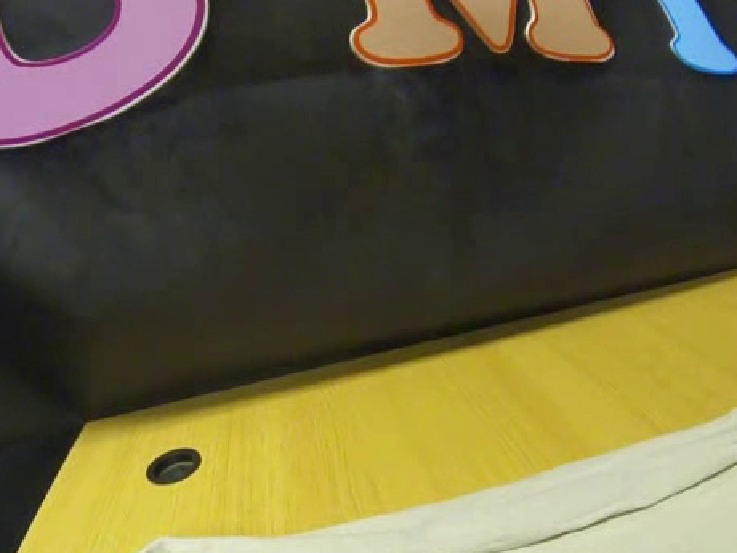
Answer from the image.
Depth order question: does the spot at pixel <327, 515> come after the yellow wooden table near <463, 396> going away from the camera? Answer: no
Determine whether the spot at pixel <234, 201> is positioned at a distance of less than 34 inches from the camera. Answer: yes
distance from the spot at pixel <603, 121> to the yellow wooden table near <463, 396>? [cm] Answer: 33.8 centimetres
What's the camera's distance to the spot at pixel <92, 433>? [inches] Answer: 18.7 inches
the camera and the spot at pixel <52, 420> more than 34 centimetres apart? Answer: yes
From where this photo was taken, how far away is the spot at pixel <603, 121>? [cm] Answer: 45.5 centimetres
